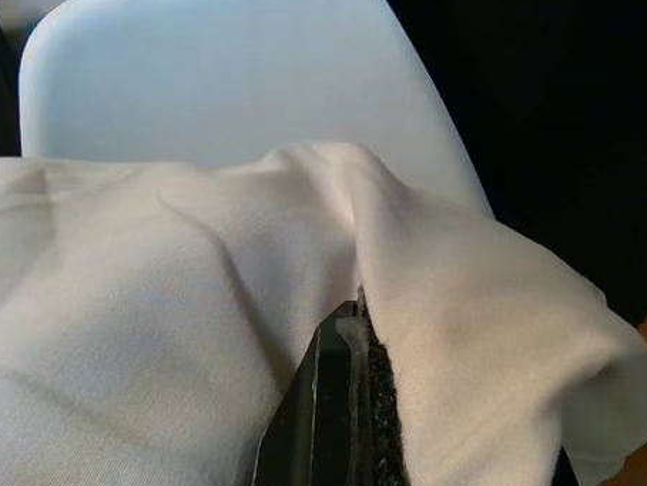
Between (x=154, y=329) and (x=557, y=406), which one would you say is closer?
(x=557, y=406)

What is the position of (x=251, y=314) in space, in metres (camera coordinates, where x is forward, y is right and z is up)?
(0.096, -0.012, -0.012)

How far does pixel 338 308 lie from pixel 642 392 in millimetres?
46

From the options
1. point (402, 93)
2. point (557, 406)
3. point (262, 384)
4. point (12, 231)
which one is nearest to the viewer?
point (557, 406)

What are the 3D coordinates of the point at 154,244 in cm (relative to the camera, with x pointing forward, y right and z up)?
(10.3, -3.0, 0.0)

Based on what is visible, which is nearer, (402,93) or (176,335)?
(176,335)

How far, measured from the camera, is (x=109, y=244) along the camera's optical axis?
10.8 centimetres

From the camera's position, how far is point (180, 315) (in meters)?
0.089

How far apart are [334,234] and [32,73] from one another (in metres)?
0.355

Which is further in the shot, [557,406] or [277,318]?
[277,318]

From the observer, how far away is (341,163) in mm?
128

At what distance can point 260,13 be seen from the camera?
15.94 inches

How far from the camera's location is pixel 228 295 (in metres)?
0.095

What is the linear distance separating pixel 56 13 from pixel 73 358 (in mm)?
386

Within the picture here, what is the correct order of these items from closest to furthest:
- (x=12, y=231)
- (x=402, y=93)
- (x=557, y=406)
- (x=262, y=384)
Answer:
1. (x=557, y=406)
2. (x=262, y=384)
3. (x=12, y=231)
4. (x=402, y=93)

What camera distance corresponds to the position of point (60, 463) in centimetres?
6.8

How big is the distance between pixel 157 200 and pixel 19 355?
5.0cm

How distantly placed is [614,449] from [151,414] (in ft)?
0.230

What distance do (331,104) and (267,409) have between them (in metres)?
0.357

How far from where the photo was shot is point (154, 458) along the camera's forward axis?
0.070 m

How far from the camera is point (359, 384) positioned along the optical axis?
73 millimetres

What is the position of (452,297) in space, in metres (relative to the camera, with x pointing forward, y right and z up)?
(0.084, 0.019, -0.008)

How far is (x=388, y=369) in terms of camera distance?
0.251ft
